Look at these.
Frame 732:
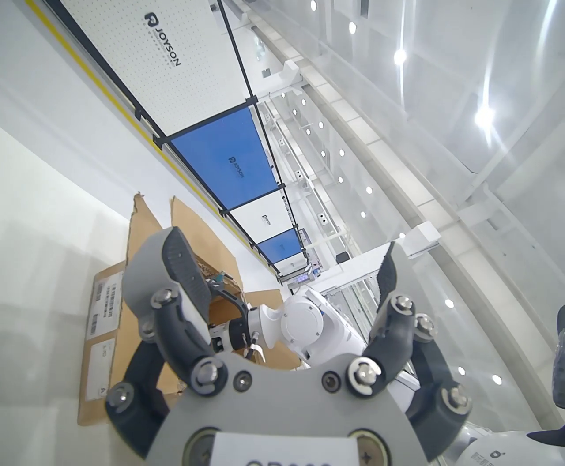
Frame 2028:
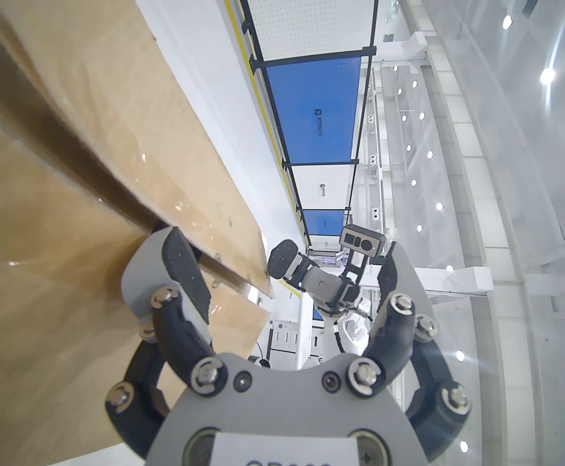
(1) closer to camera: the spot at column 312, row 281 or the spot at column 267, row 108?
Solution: The spot at column 312, row 281
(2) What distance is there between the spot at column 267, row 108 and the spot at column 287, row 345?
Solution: 9.9 feet
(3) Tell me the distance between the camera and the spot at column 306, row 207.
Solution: 14.2 feet
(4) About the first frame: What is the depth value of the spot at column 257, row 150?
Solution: 9.0 feet
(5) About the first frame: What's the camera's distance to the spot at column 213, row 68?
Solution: 6.0 feet
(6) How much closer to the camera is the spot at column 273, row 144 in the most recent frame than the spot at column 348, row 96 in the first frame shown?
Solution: 16.1 feet
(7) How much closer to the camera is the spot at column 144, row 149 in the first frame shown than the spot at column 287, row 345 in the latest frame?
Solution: 3.2 feet
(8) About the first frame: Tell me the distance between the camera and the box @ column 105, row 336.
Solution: 1.0 feet
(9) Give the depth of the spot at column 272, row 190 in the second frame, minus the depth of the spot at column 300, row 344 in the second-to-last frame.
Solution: 8.3 feet
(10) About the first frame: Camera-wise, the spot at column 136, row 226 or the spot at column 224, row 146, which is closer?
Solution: The spot at column 136, row 226
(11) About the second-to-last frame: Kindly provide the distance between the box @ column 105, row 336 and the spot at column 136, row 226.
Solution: 0.6 feet
